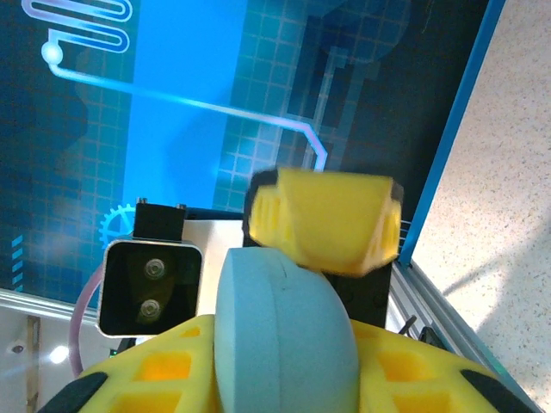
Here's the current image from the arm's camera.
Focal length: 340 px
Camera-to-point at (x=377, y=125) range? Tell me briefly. Roughly 65.3cm from the viewpoint.
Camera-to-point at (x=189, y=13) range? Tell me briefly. Roughly 61.0cm from the viewpoint.
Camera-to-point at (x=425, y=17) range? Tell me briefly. Roughly 59.8cm from the viewpoint.
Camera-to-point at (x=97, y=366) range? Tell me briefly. Roughly 6.5cm from the viewpoint.
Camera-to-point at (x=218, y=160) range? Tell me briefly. Roughly 68.4cm from the viewpoint.
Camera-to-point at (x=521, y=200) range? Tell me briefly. Roughly 39.1cm from the viewpoint.
